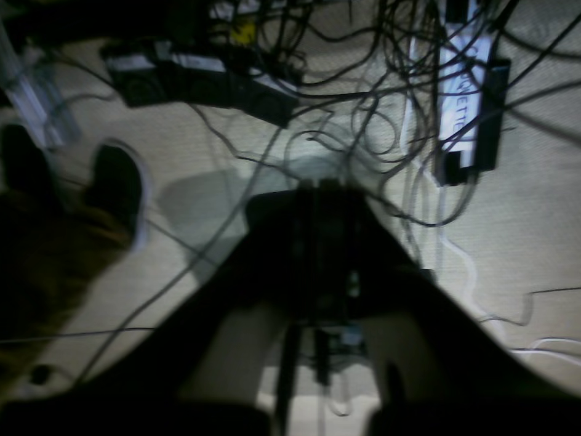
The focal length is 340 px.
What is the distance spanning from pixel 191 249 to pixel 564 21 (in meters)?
0.919

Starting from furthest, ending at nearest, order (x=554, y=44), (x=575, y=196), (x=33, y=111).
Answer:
(x=33, y=111) > (x=575, y=196) > (x=554, y=44)

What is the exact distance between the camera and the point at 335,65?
61.7 cm

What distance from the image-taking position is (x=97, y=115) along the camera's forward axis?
780 mm

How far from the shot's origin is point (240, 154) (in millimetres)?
757

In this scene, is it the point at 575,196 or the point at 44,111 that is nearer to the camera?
the point at 575,196

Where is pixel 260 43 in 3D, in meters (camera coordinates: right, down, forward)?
(-0.050, -0.297, 0.581)

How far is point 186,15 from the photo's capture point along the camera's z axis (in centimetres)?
56.5

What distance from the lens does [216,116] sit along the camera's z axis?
722 mm

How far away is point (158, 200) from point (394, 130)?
58.5 cm

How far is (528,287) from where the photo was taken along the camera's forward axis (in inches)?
29.57

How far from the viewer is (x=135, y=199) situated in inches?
32.63

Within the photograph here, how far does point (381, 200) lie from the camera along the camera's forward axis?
73.1 centimetres

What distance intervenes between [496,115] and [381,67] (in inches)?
8.79

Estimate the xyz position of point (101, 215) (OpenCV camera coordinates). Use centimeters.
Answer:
(-43.2, -0.6, 82.6)

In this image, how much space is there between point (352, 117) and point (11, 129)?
2.441 feet

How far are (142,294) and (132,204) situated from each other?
1.058 ft

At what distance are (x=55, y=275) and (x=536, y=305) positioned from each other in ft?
3.573

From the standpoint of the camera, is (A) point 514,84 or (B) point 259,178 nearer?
(A) point 514,84

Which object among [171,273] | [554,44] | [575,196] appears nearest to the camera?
[554,44]

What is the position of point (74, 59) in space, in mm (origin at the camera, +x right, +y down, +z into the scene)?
(-433, -320, 727)

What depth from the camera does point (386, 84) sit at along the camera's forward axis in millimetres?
608

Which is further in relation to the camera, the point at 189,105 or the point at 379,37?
the point at 189,105
